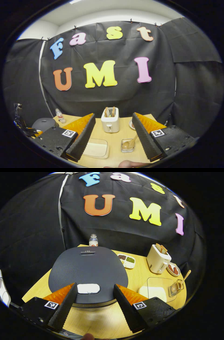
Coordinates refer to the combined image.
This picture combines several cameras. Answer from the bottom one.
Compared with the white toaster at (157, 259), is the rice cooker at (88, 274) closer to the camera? Yes.
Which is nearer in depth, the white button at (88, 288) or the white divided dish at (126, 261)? white button
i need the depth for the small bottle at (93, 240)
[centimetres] 45.4
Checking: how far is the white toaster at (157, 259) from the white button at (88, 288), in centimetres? 44.8
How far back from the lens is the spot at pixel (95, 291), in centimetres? 12.8
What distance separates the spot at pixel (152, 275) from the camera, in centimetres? 43.8
